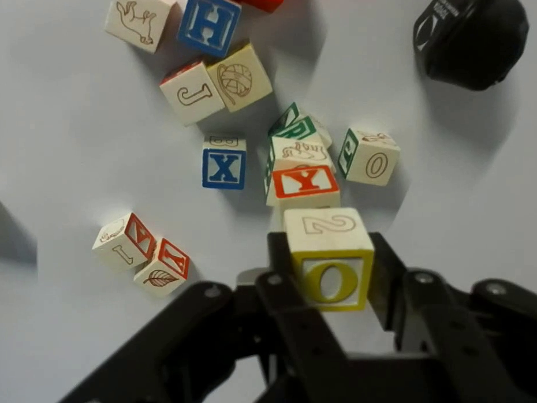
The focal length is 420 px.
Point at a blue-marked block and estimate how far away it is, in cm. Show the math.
Pixel: (225, 161)
Edges: (202, 167), (244, 170)
Span in the image = √((244 - 202)² + (170 - 167)²) = 42 px
Actual span ≈ 2.9 cm
Distance = focal length × actual span / span in the image = 420 × 2.9 / 42 = 29.0 cm
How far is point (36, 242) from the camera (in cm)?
34.8
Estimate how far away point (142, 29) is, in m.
0.237
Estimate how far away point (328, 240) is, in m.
0.156
